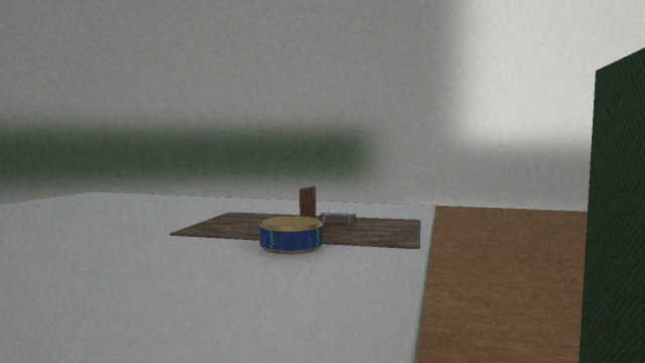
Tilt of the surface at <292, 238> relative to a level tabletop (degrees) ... 90
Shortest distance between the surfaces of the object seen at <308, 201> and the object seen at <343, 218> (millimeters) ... 9
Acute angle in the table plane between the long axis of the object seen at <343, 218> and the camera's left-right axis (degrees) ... 10
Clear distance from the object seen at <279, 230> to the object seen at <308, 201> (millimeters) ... 79
